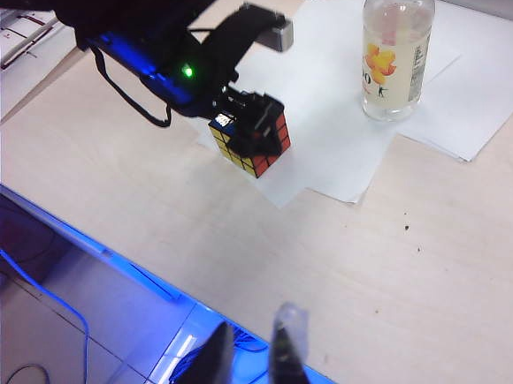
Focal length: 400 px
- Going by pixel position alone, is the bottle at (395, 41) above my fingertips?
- Yes.
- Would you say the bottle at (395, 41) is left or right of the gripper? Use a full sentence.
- To line up with the bottle at (395, 41), the gripper must shift right.
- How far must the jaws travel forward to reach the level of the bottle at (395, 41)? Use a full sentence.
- Along the tool axis, the bottle at (395, 41) sits beyond the tool tip by 12 inches.
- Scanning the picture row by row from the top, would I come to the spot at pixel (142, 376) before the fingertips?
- No.
